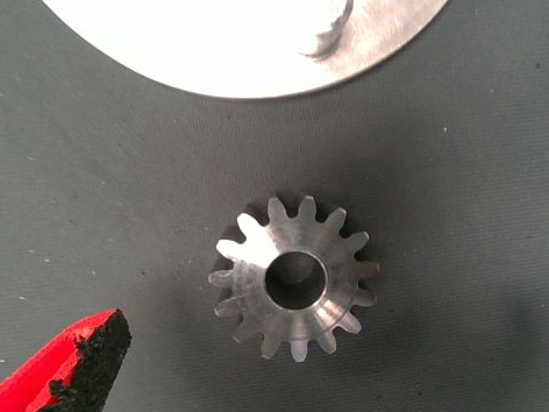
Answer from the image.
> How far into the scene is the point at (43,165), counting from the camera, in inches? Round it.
~5 inches.
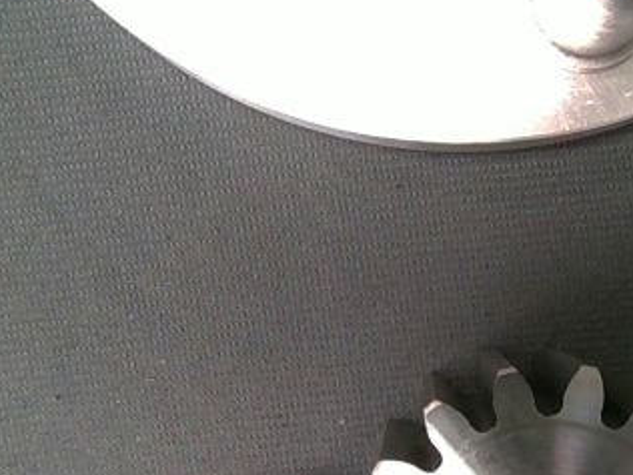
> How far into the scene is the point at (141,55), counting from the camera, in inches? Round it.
~4 inches.
